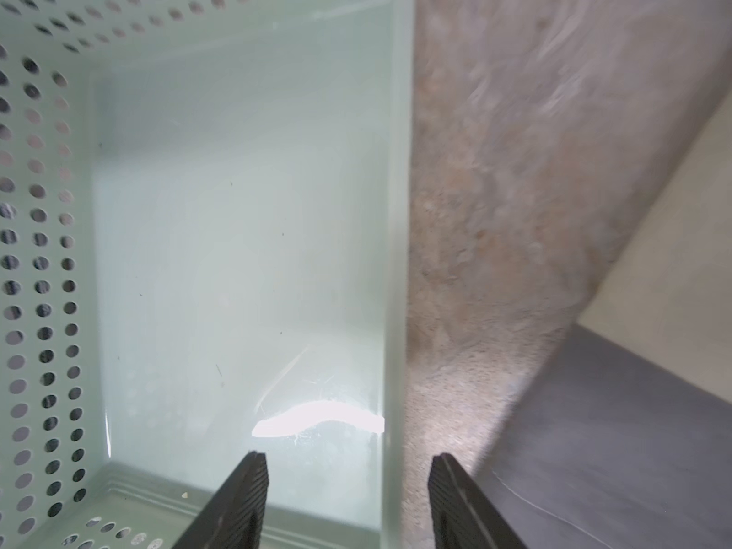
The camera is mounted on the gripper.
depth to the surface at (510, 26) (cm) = 16.1
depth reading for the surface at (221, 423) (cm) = 20.7
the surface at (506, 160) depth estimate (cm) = 16.2
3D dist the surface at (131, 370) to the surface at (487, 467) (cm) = 25.5
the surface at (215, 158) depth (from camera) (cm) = 20.2
